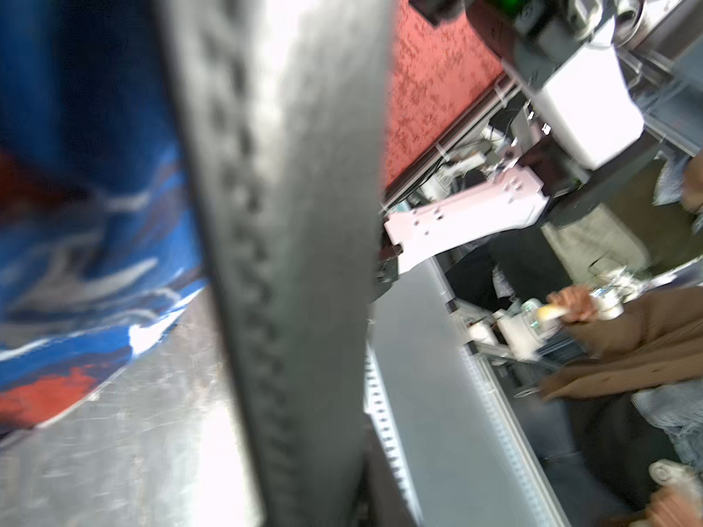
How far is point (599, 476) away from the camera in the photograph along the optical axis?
0.832 meters

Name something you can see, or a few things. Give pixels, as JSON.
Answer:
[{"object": "strap", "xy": [285, 228]}]

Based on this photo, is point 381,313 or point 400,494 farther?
point 381,313

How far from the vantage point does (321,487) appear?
5.2cm

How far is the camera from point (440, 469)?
1.475ft

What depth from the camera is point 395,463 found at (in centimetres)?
39.3

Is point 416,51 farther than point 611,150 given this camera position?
Yes

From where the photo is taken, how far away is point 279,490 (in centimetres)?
4.9

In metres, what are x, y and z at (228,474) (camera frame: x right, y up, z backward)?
(-0.109, -0.174, -0.257)

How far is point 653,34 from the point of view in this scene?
51.7 cm

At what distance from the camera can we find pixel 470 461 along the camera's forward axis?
0.512 metres

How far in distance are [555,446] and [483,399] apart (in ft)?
1.484

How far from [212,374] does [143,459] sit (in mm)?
82

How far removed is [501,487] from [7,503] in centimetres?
63.9

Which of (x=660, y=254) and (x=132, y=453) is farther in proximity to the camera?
(x=660, y=254)

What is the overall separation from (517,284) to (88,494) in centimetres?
121.4

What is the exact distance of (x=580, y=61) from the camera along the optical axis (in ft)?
0.803

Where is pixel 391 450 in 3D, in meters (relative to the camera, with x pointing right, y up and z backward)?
(0.051, -0.233, -0.399)
